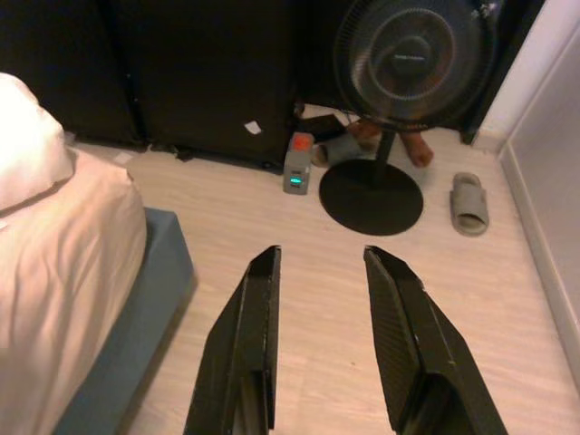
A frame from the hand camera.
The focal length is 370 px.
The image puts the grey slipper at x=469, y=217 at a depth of 1100 mm.
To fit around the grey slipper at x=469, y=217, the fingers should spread 103 mm.
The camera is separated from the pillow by 435 mm.
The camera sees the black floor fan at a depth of 809 mm.
